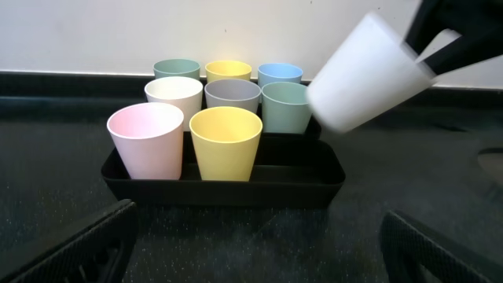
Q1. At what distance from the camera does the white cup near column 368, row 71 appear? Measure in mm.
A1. Approximately 182 mm.

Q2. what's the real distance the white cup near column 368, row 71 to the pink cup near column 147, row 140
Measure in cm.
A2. 19.5 cm

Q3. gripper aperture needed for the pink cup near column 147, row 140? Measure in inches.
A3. That'd be about 2.6 in.

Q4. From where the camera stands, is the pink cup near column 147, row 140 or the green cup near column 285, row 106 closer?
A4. That would be the pink cup.

